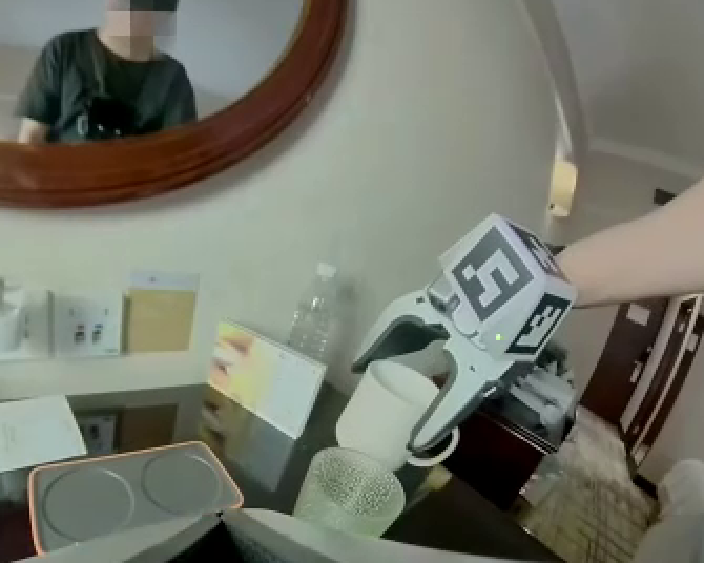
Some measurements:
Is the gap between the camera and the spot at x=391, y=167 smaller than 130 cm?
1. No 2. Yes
2
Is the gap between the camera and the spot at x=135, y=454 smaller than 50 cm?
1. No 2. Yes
2
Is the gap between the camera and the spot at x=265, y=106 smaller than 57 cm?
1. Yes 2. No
1
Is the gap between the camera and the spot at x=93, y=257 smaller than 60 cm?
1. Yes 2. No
1
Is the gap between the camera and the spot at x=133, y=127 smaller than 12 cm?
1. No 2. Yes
1
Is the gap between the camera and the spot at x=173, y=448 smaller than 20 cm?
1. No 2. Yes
1
